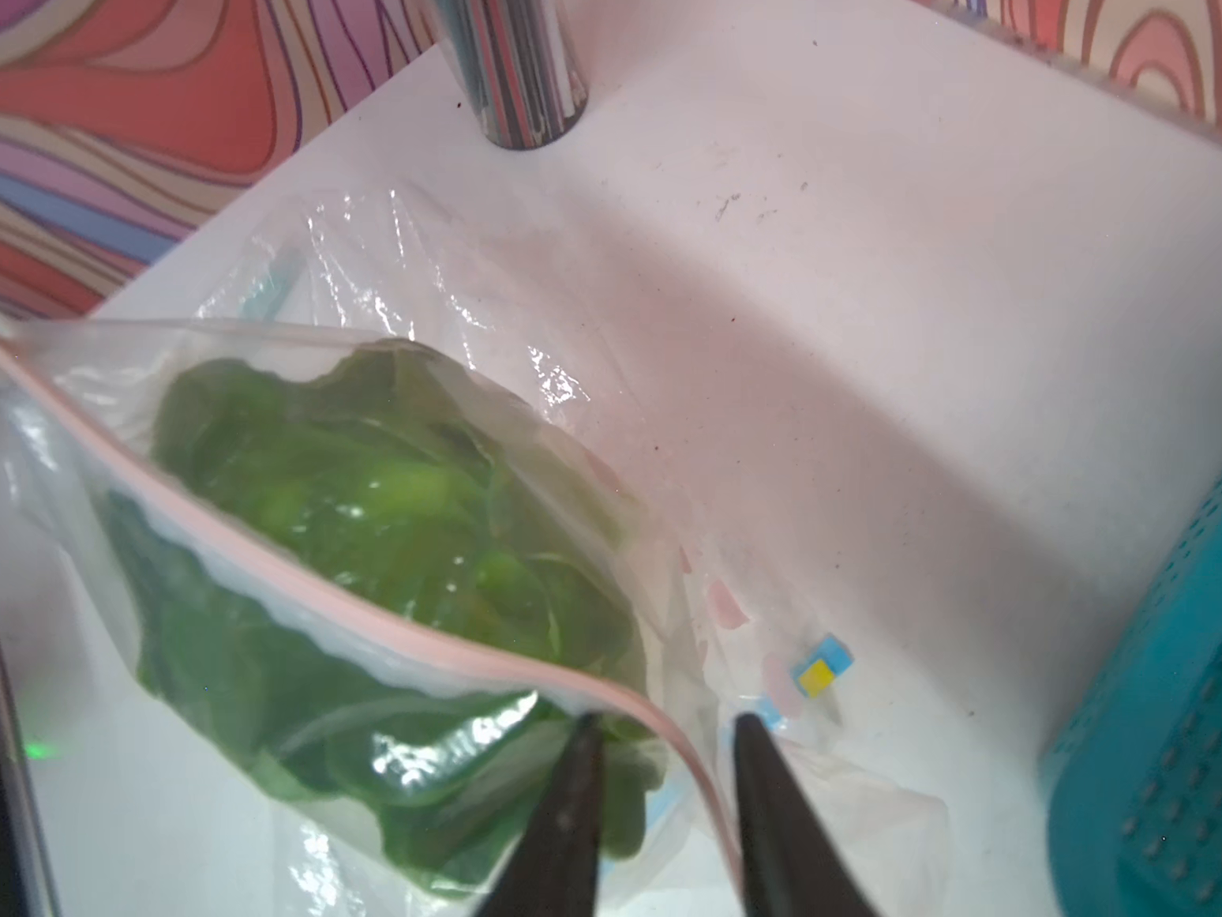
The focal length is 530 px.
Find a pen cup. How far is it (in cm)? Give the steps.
Pixel: (508, 52)
Edge pixels: (453, 67), (567, 29)
Size in pixels = √((567 - 453)² + (67 - 29)²) = 120 px
Actual size ≈ 7.8 cm
Depth = focal length · actual size / size in pixels = 530 · 7.8 / 120 = 34.5 cm
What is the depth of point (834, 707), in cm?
23.7
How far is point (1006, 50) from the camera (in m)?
0.352
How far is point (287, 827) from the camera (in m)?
0.253
